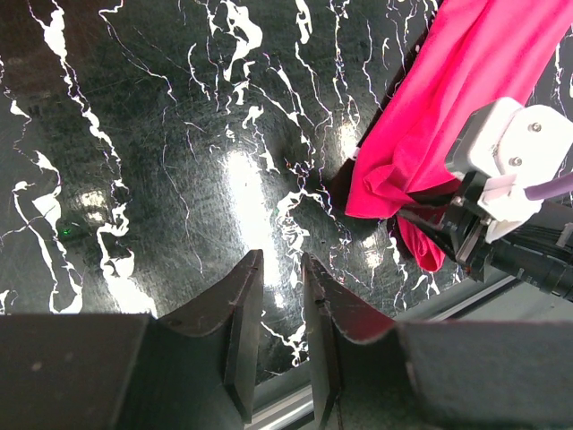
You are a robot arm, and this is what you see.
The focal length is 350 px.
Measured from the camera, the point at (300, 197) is 30 cm away.
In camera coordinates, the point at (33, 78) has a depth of 21 cm.
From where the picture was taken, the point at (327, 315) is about 8 cm away.
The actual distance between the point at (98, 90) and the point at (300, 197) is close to 17 cm.
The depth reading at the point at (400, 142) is 31 cm.
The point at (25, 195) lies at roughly 22 cm from the camera.
